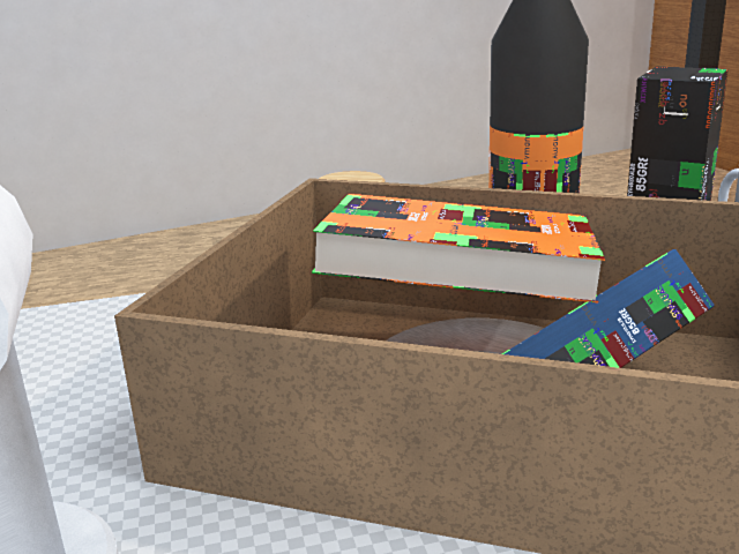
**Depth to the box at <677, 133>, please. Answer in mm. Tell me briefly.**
I'd estimate 746 mm.

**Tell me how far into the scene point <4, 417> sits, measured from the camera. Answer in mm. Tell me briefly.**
Point <4, 417> sits about 355 mm away.

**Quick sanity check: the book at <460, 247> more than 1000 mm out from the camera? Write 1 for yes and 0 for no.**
0

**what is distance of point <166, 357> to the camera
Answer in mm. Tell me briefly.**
Somewhere near 474 mm.

